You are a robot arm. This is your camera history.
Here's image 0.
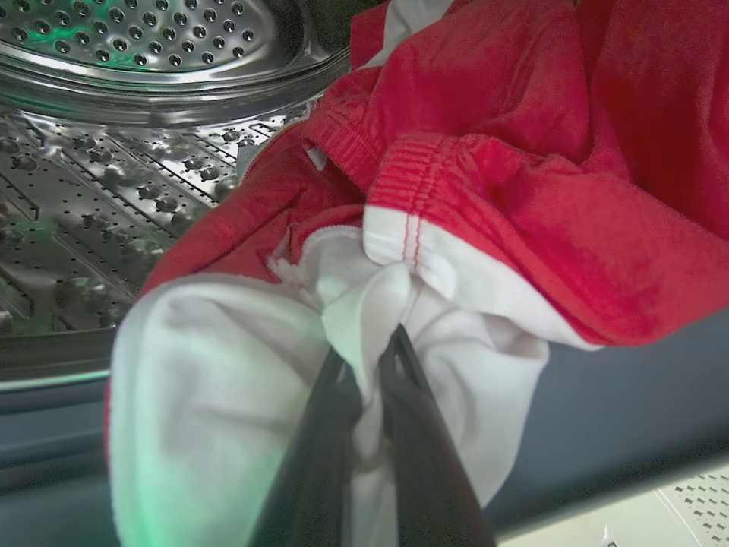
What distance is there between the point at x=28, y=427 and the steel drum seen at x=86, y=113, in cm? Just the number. 28.0
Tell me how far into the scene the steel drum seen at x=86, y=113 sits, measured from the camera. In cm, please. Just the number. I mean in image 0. 29.4
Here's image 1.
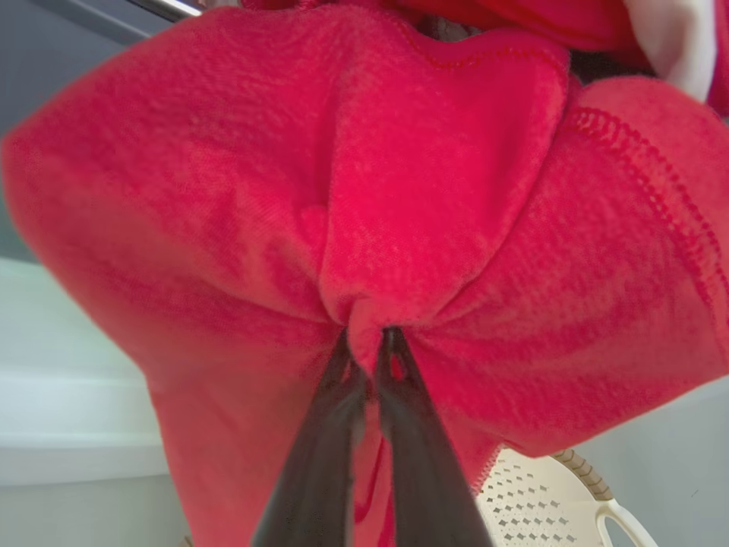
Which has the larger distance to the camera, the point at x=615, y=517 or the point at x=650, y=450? point at x=650, y=450
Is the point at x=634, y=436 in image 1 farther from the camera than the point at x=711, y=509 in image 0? Yes.
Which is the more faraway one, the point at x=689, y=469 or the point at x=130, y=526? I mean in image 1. point at x=689, y=469
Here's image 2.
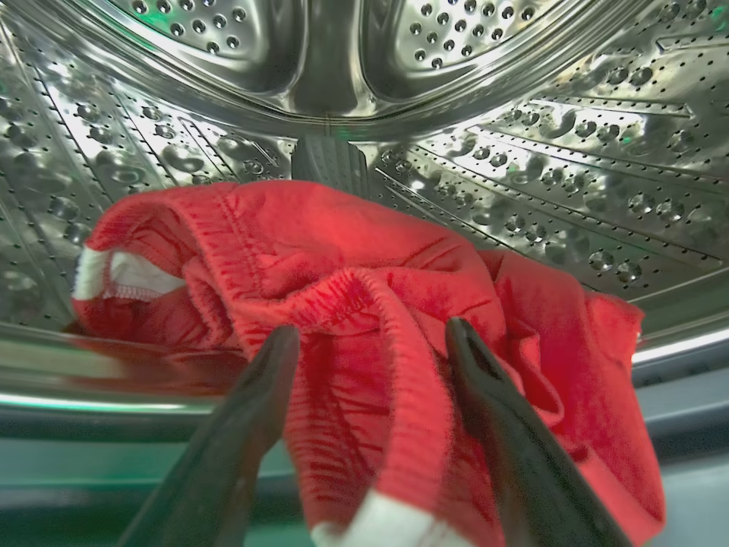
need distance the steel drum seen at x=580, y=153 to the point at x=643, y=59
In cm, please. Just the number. 7.2
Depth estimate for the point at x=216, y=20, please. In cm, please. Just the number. 26.1
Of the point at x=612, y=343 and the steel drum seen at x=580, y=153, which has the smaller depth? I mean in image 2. point at x=612, y=343
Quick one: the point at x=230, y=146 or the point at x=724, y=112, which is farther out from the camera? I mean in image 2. point at x=230, y=146
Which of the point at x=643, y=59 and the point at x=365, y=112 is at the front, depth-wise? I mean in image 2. point at x=643, y=59
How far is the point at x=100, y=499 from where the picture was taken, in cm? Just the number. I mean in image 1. 29.1
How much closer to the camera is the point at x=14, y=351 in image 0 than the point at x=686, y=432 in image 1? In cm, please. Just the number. 27.2
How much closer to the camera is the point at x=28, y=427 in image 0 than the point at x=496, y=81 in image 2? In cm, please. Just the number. 17.3
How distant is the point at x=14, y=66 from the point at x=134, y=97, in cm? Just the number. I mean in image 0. 7.9
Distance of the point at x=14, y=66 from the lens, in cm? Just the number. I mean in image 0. 25.9
